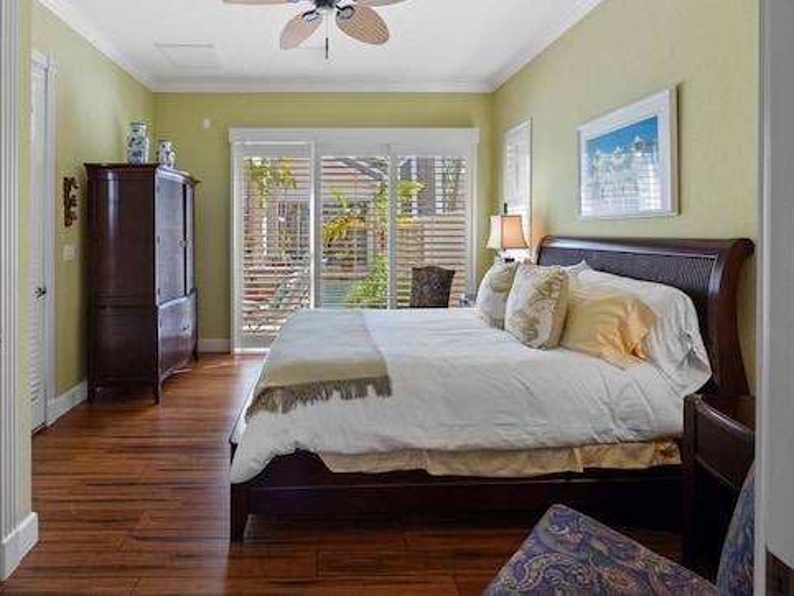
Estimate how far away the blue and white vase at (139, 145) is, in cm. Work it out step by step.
Edges: (137, 121), (137, 163)
Physical size ≈ 33.7 cm
Apparent size = 163 - 121 = 42 px
Focal length ≈ 520 px
Depth = focal length × physical size / apparent size = 520 × 33.7 / 42 = 417.2 cm
